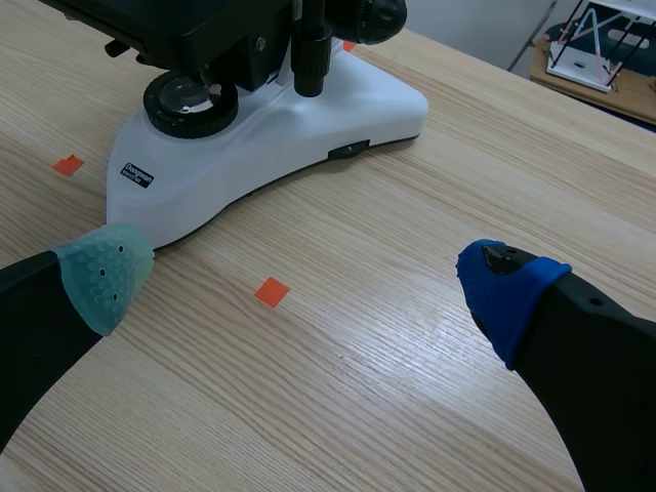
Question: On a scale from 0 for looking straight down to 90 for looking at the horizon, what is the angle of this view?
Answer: Approx. 31°

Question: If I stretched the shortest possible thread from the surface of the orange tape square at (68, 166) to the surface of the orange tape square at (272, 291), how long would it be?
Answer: Approx. 197 mm

